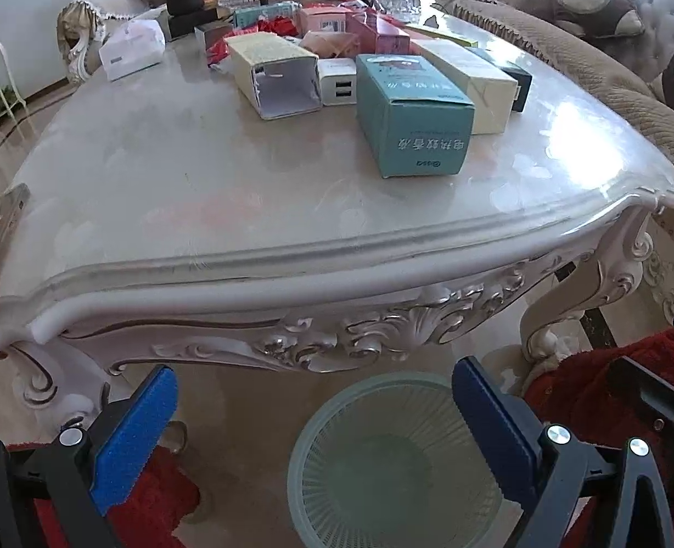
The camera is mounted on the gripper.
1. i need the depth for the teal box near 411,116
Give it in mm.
149 mm.
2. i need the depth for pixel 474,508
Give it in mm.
308 mm.
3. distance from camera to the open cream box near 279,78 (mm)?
201 mm.
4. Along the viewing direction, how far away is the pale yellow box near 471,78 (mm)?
178 mm.
